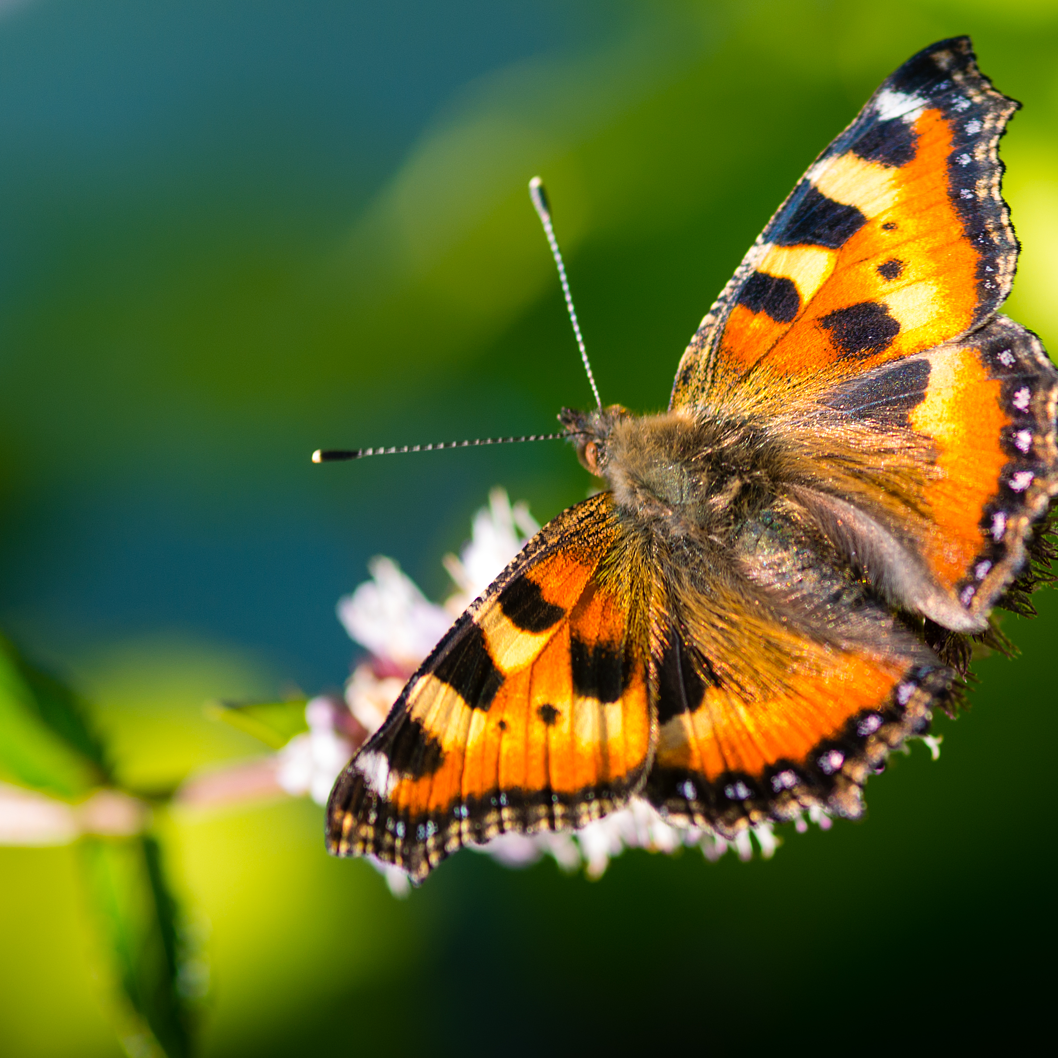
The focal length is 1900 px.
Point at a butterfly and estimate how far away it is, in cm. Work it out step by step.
Pixel: (762, 522)
Edges: (416, 876), (1015, 109)
Size in the image = sqrt((1015 - 416)^2 + (876 - 109)^2) = 973 px
Actual size ≈ 4.4 cm
Distance from the camera = focal length * actual size / size in the image = 1900 * 4.4 / 973 = 8.6 cm
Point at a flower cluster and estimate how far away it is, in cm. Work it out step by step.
Pixel: (397, 661)
Edges: (344, 608), (767, 854)
Size in the image = sqrt((767 - 344)^2 + (854 - 608)^2) = 489 px
Actual size ≈ 2.4 cm
Distance from the camera = focal length * actual size / size in the image = 1900 * 2.4 / 489 = 9.3 cm
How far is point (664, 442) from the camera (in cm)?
9.4
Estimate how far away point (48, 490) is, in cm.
16.3
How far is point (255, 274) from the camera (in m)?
0.152
